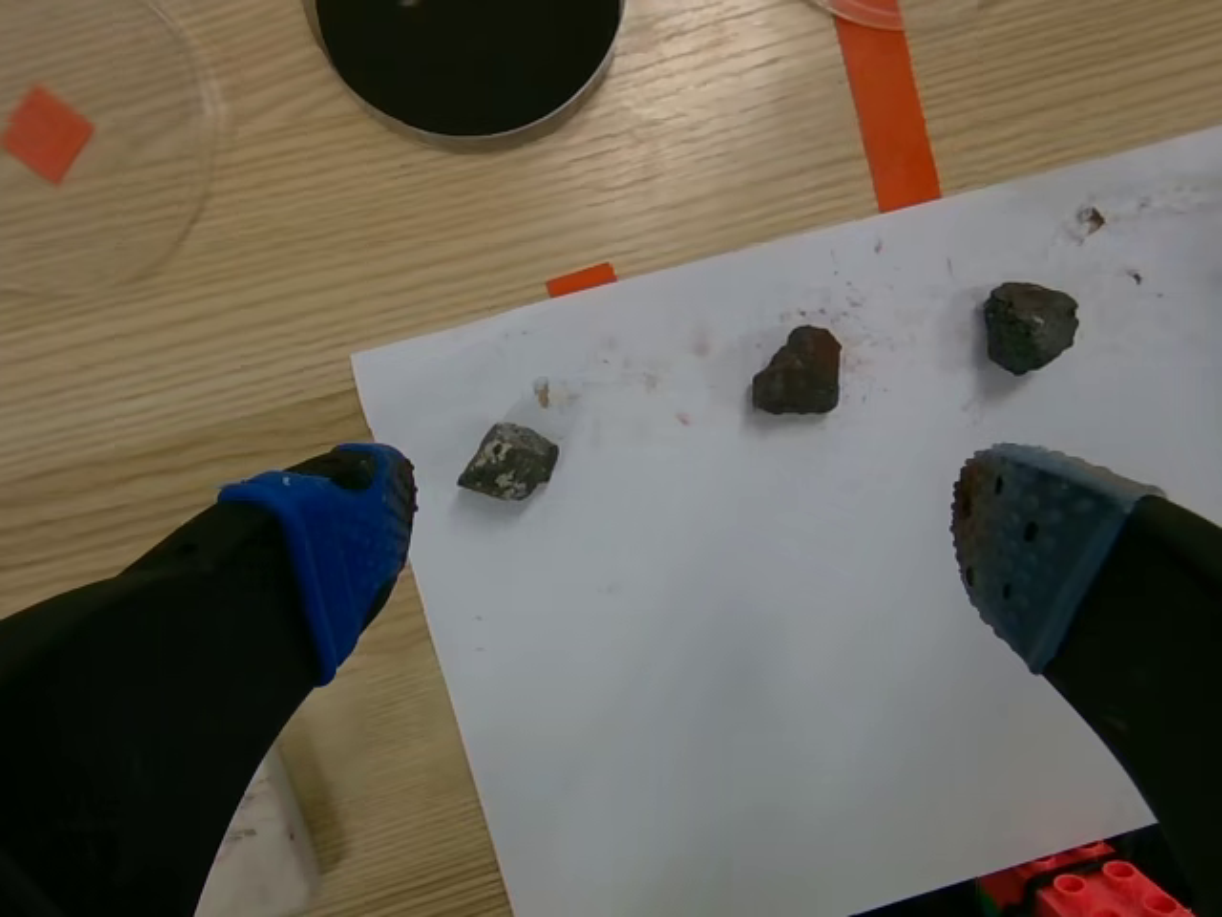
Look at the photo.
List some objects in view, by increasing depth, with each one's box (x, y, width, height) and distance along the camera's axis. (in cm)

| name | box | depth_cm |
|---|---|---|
| dark rock | [458, 422, 101, 79] | 19.9 |
| clear petri dish | [0, 0, 220, 292] | 20.7 |
| dark rock | [752, 327, 90, 88] | 20.7 |
| black round dish | [315, 0, 307, 139] | 21.0 |
| dark rock | [983, 283, 96, 91] | 21.2 |
| orange tape strip | [546, 262, 71, 36] | 21.9 |
| orange tape strip | [836, 17, 105, 195] | 22.1 |
| white paper sheet | [353, 130, 869, 787] | 22.8 |

